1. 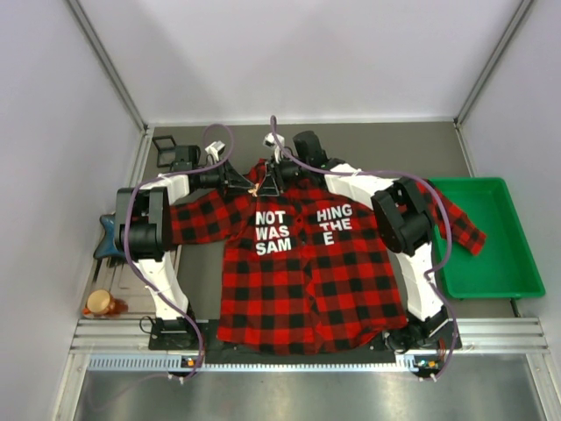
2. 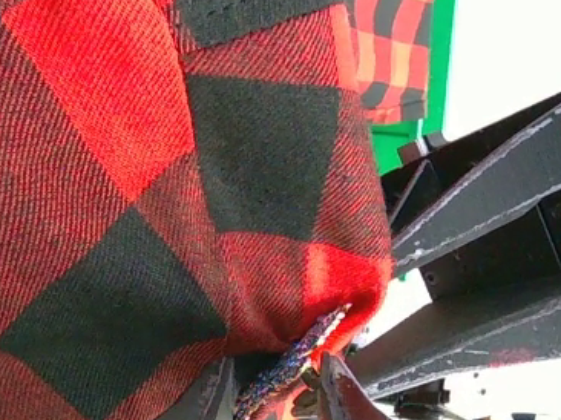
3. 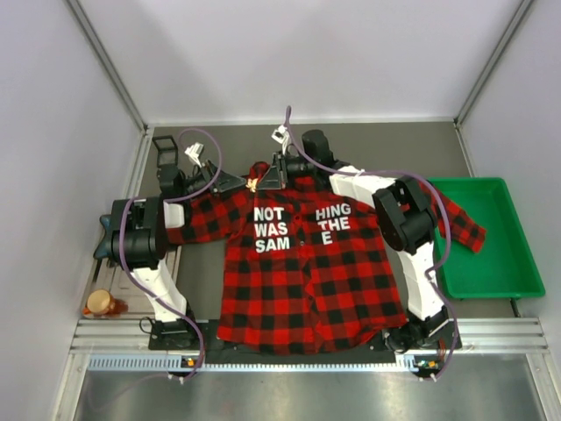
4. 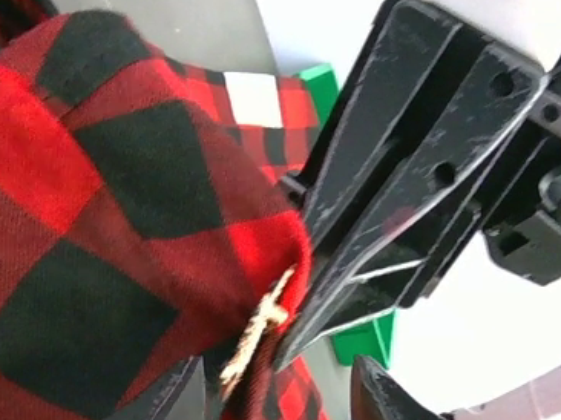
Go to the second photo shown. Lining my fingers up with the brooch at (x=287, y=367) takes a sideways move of 0.3cm right.
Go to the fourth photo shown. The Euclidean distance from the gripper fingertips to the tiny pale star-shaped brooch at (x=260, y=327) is 2.2cm.
